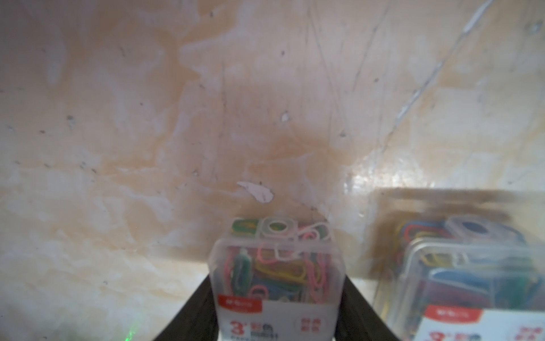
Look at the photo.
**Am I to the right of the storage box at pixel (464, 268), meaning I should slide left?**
no

